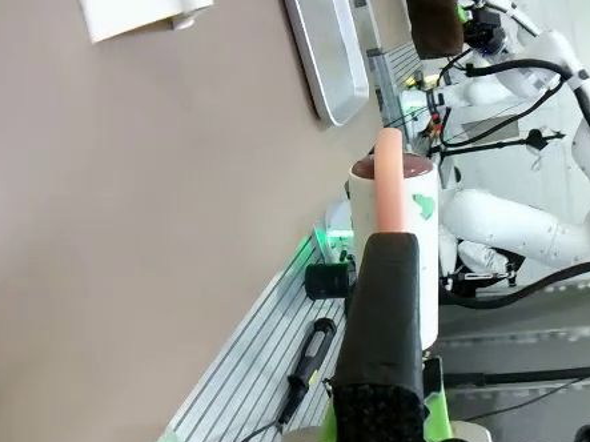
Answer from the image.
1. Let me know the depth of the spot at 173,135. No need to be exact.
Looks like 19 inches.
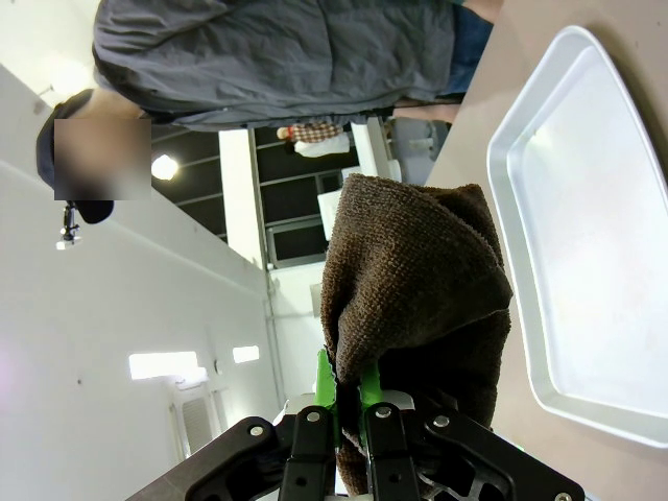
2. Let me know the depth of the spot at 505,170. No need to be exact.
Looks like 19 inches.
